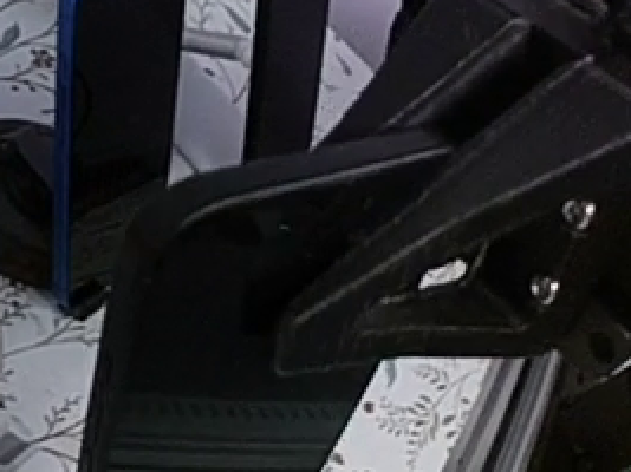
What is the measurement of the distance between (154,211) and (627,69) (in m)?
0.098

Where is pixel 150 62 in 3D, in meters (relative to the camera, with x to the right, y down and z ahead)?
(-0.065, -0.069, 0.308)

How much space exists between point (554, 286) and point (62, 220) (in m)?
0.201

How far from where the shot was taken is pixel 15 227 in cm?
33.2

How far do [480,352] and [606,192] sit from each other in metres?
0.044

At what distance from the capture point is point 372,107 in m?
0.151

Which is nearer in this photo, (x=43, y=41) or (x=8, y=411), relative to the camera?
(x=8, y=411)

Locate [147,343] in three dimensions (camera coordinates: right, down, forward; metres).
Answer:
(-0.025, 0.017, 0.121)

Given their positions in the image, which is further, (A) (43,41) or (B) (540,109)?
(A) (43,41)

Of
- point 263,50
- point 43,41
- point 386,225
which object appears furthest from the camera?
point 43,41

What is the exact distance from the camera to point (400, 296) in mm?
158

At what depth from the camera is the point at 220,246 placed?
0.117 m

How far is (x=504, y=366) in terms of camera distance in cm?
54.2

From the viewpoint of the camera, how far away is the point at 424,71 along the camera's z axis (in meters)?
0.154

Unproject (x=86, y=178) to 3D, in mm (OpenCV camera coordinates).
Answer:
(-88, -22, 299)

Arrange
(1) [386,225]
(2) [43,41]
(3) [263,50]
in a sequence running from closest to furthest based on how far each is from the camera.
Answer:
(1) [386,225] → (3) [263,50] → (2) [43,41]

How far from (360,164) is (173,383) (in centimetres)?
4.7

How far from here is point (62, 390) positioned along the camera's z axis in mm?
316

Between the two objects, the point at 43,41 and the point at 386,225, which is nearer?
the point at 386,225

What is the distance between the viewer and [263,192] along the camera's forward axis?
0.382 feet

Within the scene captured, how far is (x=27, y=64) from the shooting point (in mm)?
408

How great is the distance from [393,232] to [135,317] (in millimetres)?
45

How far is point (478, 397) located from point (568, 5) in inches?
14.56
